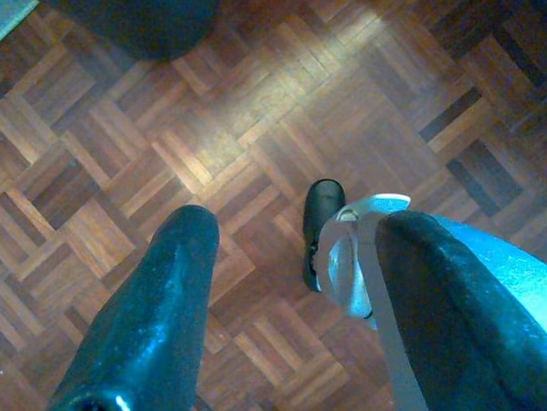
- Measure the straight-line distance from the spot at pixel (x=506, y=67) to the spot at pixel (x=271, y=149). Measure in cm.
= 43.9
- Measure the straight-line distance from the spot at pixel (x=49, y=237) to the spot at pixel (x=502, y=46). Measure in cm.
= 90.5
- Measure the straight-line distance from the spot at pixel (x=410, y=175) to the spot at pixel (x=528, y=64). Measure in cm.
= 28.2
